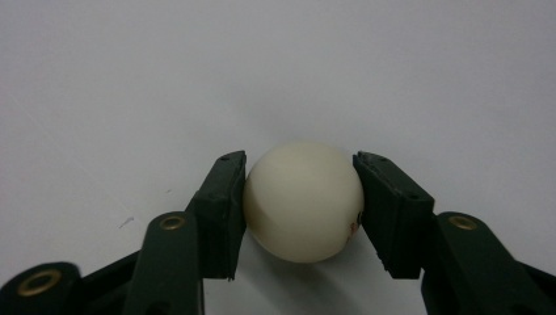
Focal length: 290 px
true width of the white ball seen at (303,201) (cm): 4
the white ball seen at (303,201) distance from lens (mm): 77
